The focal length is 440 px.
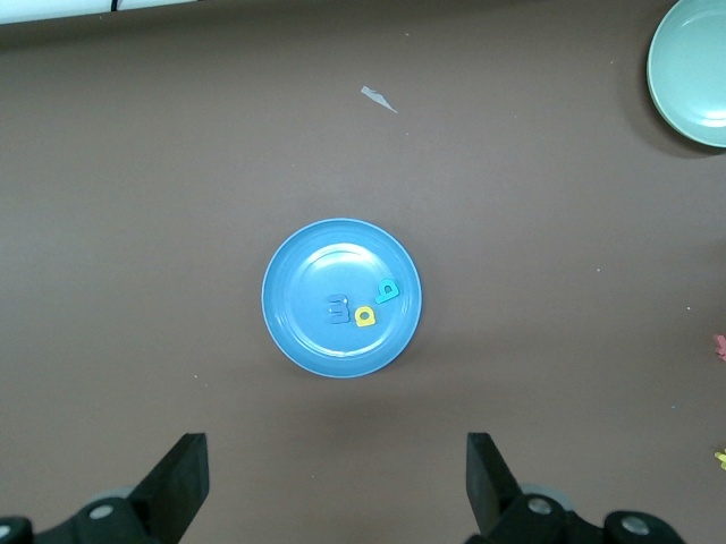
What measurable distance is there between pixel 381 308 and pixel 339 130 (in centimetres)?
23.2

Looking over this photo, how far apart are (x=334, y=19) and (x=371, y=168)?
0.19 meters

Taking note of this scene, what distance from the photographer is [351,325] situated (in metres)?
0.56

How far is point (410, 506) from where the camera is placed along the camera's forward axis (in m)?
0.57

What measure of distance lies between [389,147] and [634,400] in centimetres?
45.1

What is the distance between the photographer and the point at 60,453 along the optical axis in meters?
0.59

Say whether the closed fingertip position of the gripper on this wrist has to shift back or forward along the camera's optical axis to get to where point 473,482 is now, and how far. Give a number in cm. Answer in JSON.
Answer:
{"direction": "back", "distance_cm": 2.5}

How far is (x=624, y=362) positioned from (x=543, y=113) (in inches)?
13.08

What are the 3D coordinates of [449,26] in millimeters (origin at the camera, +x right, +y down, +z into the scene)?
(105, -315, 549)

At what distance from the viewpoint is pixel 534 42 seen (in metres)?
0.55

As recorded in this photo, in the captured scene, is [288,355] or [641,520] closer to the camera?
[641,520]

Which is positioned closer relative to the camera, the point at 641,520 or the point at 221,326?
the point at 641,520

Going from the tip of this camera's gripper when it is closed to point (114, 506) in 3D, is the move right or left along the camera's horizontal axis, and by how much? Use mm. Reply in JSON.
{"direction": "left", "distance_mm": 51}

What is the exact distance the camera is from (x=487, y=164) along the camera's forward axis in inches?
21.82

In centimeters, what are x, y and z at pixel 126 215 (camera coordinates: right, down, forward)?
(-31.4, -8.0, 57.1)

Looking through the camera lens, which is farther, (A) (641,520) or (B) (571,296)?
(B) (571,296)

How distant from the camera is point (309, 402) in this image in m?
0.57

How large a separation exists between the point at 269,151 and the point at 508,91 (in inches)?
12.28

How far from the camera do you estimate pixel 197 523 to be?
1.914ft

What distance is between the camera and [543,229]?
0.56 meters

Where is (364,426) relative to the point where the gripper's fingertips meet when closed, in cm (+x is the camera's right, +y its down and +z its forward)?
(0.8, 13.3, 40.7)

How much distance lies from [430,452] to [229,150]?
1.542ft

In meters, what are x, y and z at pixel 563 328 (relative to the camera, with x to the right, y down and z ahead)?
(0.251, 0.065, 0.559)

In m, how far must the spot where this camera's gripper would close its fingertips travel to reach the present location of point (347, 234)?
0.40

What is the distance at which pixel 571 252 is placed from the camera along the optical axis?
0.56 metres
